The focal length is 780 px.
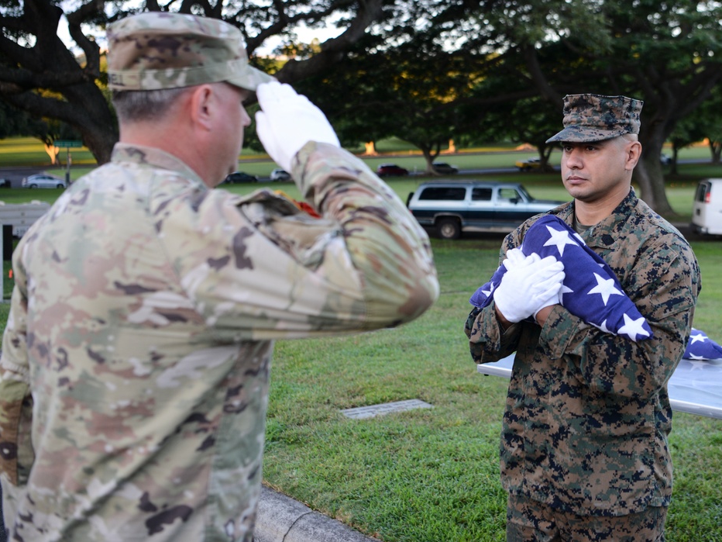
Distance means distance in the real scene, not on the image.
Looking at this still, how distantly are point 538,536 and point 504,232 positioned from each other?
21519 mm

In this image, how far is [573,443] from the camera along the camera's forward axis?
2469mm

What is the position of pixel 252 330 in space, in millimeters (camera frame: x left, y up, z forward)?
(195, -107, 1411)

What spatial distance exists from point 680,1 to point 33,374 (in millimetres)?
19218

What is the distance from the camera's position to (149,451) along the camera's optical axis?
1471 mm

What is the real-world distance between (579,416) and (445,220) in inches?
883

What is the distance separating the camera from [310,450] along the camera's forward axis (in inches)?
185

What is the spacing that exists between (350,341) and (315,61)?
752cm

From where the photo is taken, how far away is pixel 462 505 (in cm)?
398

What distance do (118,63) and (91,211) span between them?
0.30 metres

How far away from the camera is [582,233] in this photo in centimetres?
261

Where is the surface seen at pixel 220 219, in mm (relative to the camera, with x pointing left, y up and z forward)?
(246, 91, 1372)

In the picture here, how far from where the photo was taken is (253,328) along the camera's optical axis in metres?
1.41

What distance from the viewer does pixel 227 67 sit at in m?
1.55

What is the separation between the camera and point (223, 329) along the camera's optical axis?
141 centimetres

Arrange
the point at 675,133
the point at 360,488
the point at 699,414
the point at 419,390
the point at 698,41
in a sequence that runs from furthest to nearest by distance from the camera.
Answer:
the point at 675,133
the point at 698,41
the point at 419,390
the point at 360,488
the point at 699,414

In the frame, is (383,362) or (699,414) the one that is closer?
(699,414)

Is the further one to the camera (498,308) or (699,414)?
(699,414)

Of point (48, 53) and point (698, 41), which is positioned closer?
point (48, 53)

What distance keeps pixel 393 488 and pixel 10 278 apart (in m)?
10.3

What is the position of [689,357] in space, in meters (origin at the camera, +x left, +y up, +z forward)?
(-1.60, -0.42, 3.84)

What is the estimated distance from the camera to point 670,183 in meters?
51.7

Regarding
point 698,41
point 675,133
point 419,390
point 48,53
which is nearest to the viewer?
point 419,390
